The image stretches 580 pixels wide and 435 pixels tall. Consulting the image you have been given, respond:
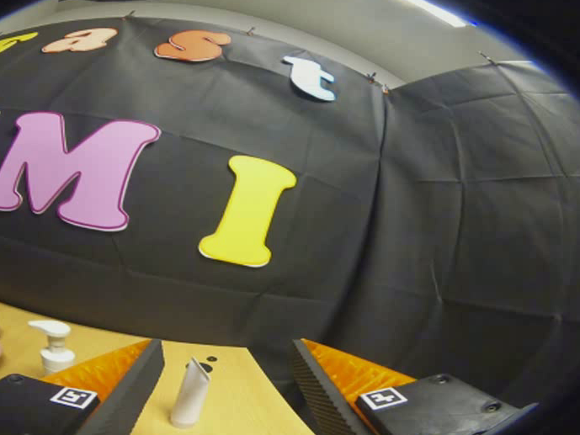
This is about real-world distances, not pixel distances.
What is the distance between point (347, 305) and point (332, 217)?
30.5 cm

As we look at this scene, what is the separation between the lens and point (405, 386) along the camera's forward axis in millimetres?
68

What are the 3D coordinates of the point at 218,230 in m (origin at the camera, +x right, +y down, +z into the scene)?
(-0.152, 0.032, 0.532)

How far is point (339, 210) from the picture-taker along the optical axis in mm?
701

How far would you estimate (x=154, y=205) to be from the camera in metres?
0.467

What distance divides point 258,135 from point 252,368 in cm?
62.0

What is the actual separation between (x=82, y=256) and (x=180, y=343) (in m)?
0.326

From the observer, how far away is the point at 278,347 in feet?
2.025

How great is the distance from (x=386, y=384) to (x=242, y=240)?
502 millimetres

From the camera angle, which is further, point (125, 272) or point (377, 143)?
point (377, 143)

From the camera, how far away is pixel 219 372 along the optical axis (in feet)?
1.355

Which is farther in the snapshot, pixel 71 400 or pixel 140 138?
pixel 140 138

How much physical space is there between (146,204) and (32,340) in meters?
0.416

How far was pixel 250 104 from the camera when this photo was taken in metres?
0.583

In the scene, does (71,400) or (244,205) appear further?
(244,205)

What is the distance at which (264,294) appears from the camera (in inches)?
23.37

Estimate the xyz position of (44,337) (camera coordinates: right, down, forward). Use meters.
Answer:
(-0.473, 0.253, 0.257)

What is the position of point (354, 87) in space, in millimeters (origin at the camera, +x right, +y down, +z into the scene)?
(277, -550, 775)

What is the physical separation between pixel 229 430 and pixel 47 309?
50.4cm

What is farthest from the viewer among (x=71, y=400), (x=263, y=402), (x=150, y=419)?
(x=263, y=402)

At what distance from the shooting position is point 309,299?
659mm

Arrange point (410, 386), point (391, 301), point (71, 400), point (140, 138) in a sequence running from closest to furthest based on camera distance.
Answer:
1. point (71, 400)
2. point (410, 386)
3. point (140, 138)
4. point (391, 301)

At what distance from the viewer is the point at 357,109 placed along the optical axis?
0.764 m
